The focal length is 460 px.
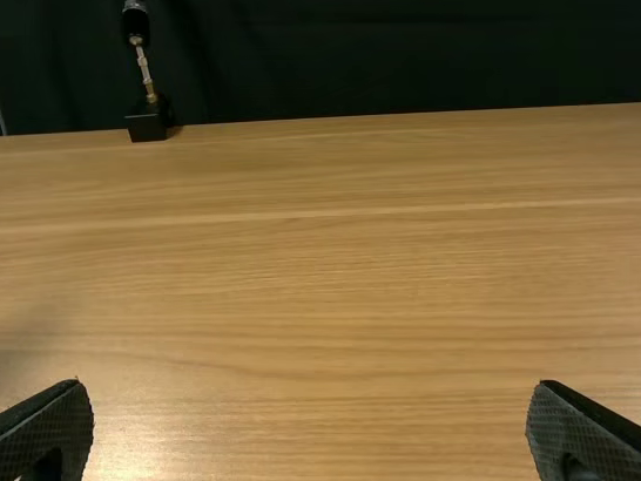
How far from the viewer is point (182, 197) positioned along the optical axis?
1.485 feet

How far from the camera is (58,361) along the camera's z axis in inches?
11.48

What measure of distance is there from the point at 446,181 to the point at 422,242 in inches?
4.16

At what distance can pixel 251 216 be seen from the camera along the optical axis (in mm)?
420

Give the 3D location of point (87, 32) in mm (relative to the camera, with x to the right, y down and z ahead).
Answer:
(-338, -303, 644)

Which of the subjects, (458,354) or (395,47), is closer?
(458,354)

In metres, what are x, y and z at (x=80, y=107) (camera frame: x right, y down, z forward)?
(-0.381, -0.212, 0.707)

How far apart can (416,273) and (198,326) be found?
16.2 cm

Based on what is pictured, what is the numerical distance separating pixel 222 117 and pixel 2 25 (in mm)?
340

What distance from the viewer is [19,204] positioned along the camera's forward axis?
18.16 inches

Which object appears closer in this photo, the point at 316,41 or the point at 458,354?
the point at 458,354

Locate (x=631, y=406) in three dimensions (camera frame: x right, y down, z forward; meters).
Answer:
(0.168, 0.090, 0.250)

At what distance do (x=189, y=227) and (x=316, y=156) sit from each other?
0.567 ft

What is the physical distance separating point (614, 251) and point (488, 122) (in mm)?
259

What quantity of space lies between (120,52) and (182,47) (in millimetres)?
93

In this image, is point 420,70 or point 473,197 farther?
point 420,70

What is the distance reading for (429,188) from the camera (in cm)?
44.3

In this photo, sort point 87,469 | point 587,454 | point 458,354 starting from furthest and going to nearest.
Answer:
point 458,354 → point 87,469 → point 587,454

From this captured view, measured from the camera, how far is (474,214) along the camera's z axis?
15.96 inches

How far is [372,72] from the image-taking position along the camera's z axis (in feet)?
2.161

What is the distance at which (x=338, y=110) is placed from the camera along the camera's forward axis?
69.4cm

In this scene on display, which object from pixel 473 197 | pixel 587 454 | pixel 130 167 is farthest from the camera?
pixel 130 167

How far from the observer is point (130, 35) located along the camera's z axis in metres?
0.545
